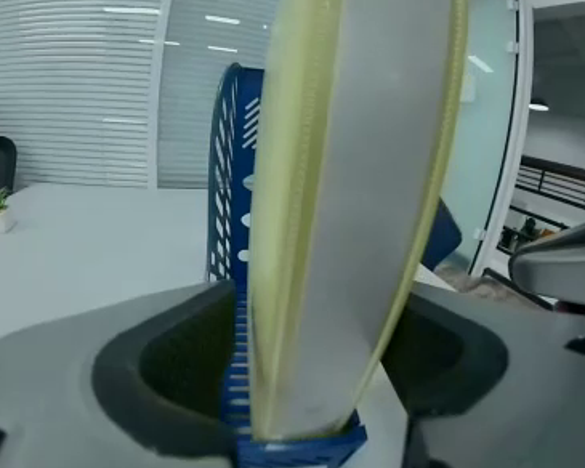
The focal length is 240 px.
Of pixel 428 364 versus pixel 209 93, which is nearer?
pixel 428 364

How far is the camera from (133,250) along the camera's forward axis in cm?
45.1

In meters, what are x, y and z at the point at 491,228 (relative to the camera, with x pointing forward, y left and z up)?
(1.541, -1.485, -0.044)

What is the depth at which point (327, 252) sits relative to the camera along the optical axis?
65 millimetres

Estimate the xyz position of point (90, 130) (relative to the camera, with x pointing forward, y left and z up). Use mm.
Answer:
(576, 633, 276)

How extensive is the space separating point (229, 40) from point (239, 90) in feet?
1.869

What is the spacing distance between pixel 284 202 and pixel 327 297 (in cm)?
3.1

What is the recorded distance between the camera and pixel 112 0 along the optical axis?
39.5 cm

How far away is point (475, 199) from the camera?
1425 millimetres

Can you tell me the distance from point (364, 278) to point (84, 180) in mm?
917

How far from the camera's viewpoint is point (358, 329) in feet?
0.264

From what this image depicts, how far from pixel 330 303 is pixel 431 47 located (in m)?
0.075

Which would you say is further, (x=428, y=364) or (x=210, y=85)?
(x=210, y=85)

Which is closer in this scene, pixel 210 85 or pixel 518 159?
pixel 210 85

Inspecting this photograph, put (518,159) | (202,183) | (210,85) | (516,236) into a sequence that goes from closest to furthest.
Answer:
(210,85) < (202,183) < (518,159) < (516,236)

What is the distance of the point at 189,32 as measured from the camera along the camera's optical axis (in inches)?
20.40

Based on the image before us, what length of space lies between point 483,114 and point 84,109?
1954 mm

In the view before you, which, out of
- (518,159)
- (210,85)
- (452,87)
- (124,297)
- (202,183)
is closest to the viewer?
(452,87)

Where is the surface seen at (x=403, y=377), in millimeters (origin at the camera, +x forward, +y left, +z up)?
(91, -43, -60)

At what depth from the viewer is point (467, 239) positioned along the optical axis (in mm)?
1609

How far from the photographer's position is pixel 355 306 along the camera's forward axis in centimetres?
7.5

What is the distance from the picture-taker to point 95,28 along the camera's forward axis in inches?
16.64

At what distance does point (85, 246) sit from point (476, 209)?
2029 mm
